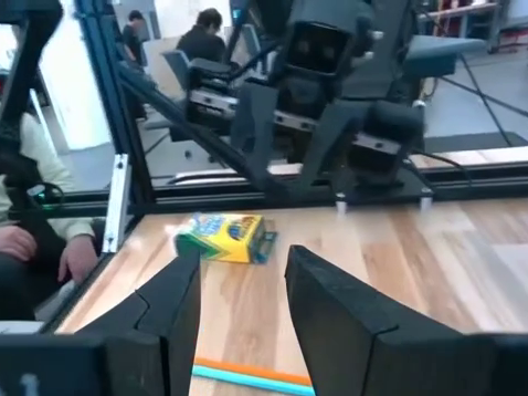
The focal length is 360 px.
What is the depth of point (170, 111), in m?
0.52
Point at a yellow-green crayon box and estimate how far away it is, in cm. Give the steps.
Location: (232, 239)
Endpoints: (177, 234), (273, 240)
Size in the image = √((273 − 177)² + (240 − 234)²) = 96 px
Real size ≈ 12.5 cm
Distance from the camera = focal length × real size ÷ size in the image = 360 × 12.5 ÷ 96 = 46.9 cm
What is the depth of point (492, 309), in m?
0.31
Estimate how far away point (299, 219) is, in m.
0.50
